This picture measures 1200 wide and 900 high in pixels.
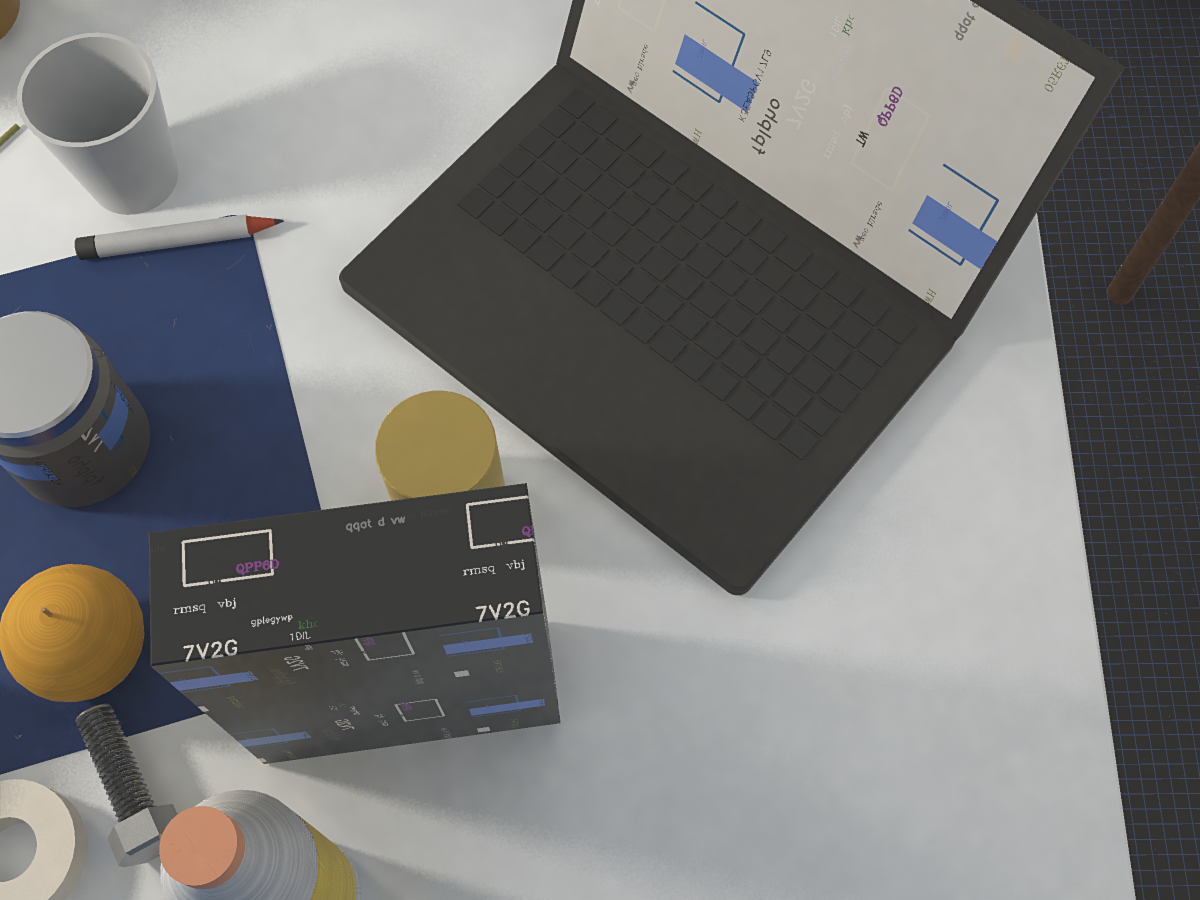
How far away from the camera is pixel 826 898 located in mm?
741

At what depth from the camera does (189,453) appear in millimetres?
839

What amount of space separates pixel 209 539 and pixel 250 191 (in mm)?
371

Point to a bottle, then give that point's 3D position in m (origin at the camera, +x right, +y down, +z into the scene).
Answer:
(251, 853), at (-0.140, 0.162, 0.586)

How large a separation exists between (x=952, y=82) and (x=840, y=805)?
38.4cm

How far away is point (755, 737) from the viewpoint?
773 millimetres

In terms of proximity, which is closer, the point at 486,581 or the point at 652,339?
the point at 486,581

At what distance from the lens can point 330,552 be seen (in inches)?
23.55

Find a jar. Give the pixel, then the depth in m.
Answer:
(65, 413), 0.743 m

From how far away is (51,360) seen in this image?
75.4cm

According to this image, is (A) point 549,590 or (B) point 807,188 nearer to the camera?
(A) point 549,590

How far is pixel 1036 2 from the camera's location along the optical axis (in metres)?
1.714

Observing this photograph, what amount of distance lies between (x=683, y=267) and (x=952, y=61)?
19.7 centimetres

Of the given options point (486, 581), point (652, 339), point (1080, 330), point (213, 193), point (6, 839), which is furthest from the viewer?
point (1080, 330)

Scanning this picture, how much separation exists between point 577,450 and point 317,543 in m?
0.251

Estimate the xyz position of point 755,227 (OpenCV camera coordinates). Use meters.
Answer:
(0.094, -0.135, 0.881)

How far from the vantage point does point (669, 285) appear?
34.06 inches

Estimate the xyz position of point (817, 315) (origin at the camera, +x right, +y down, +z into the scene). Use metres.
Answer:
(0.128, -0.079, 0.856)

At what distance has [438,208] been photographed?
34.99 inches
